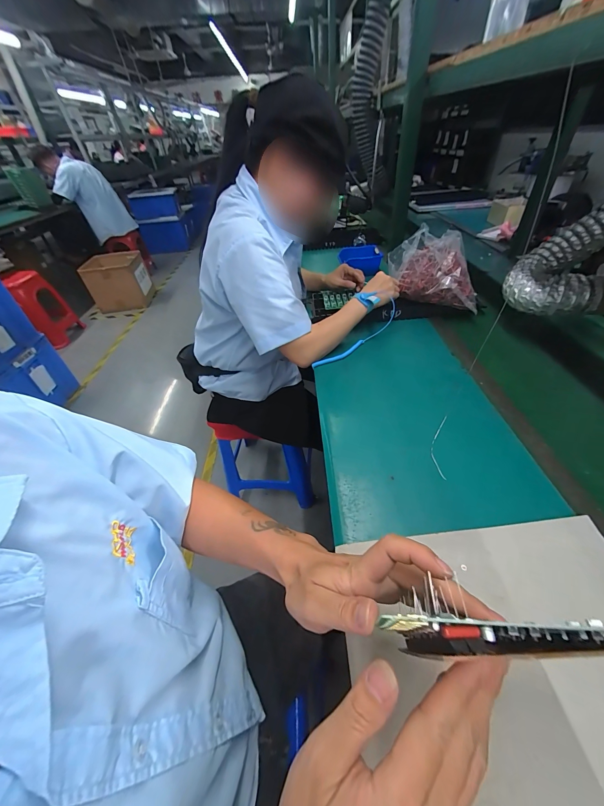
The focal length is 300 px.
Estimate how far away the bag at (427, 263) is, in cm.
71.3
